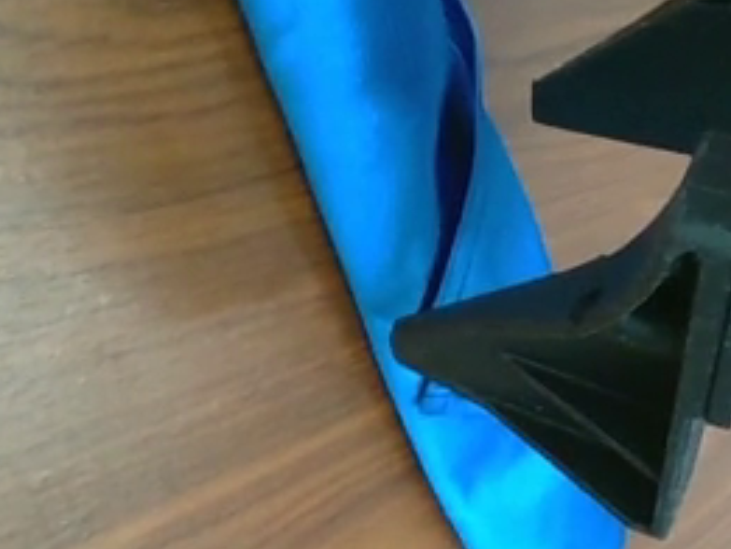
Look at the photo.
Tell me which of point (x=511, y=82) and point (x=43, y=404) sits nearer to the lens.
Options: point (x=511, y=82) | point (x=43, y=404)
-> point (x=43, y=404)
am i right that point (x=438, y=415) is further from camera than point (x=701, y=189)
Options: No | Yes
-> Yes
Give me the range from the camera to point (x=124, y=121).
Options: 24.8 centimeters | 11.4 centimeters
-> 24.8 centimeters
